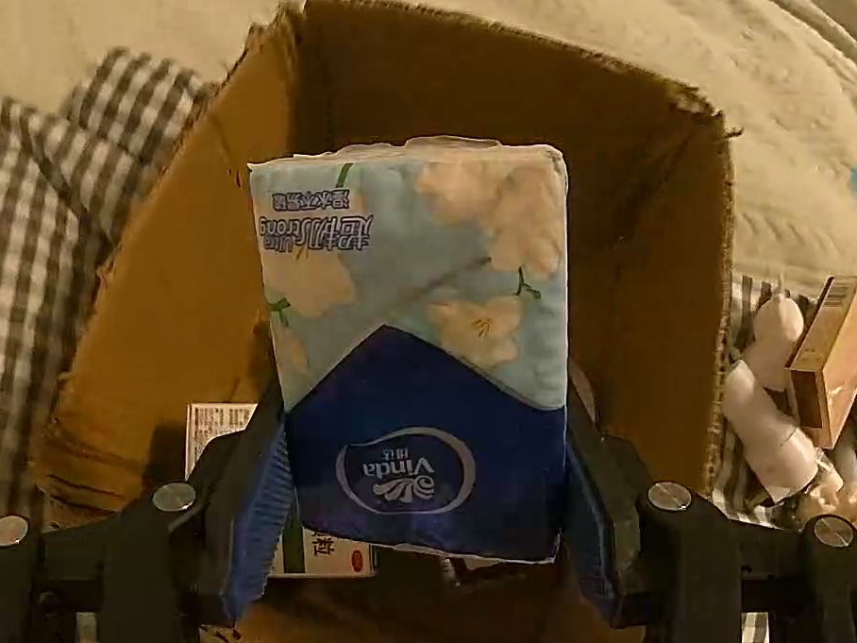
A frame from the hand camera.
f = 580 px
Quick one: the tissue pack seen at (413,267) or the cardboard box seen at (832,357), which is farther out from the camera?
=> cardboard box
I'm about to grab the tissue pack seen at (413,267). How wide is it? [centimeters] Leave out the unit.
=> 4.7
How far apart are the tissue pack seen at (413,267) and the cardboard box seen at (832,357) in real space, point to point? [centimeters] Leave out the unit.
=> 33.9
